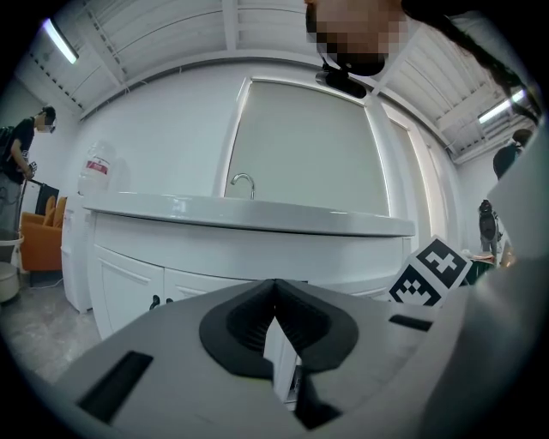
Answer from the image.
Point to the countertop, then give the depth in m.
(256, 214), 0.218 meters
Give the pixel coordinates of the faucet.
(252, 183)
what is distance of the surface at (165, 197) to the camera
About 0.200 meters from the camera.
